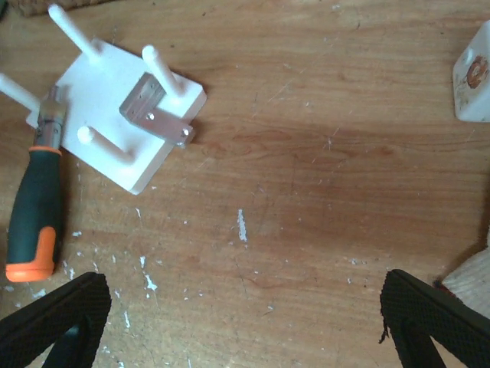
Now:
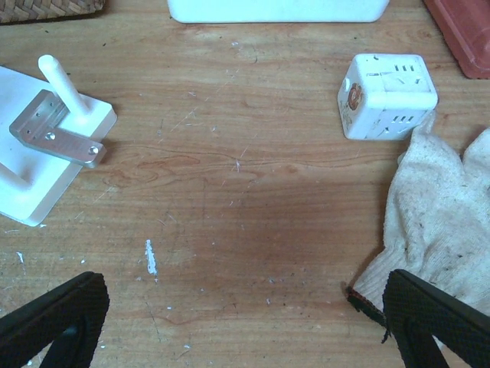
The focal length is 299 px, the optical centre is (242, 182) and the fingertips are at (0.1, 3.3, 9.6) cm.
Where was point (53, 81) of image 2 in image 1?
[152, 69]
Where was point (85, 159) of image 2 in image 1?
[177, 141]
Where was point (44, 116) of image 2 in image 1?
[146, 98]
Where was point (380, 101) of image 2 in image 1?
out of view
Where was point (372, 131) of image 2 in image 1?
out of view
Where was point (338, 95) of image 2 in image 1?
[454, 67]
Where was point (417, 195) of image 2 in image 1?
out of view
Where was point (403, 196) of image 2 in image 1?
out of view
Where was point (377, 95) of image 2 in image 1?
out of view
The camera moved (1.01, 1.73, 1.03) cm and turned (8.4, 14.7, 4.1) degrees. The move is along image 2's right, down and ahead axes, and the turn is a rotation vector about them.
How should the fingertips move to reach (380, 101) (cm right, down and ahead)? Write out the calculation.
Same point in image 1: out of view, so can't triangulate
Depth ≈ 22.9 cm
Right of the camera ≈ 10.7 cm
Down from the camera ≈ -6.3 cm
Offset = (right, down, depth) - fingertips = (10.7, -6.3, 22.9) - (0.1, 3.3, 9.6) = (10.6, -9.6, 13.3) cm
Would closing now pinch that exact spot? no
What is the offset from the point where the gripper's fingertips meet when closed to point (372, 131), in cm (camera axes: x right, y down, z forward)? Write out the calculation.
Same point in image 1: out of view, so can't triangulate
Depth ≈ 25.8 cm
Right of the camera = (x - centre x) × depth / focal length = (372 - 242) × 25.8 / 299 = 11.2 cm
Down from the camera = (y - centre y) × depth / focal length = (131 - 182) × 25.8 / 299 = -4.4 cm
Offset = (right, down, depth) - fingertips = (11.2, -4.4, 25.8) - (0.1, 3.3, 9.6) = (11.1, -7.7, 16.2) cm
Would closing now pinch that exact spot? no
